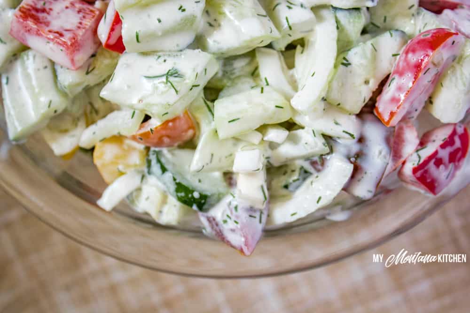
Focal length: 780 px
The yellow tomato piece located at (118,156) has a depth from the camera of 23.3 centimetres.
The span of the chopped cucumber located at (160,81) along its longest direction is 3.1 centimetres.
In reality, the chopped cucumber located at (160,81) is 1.8 centimetres wide.
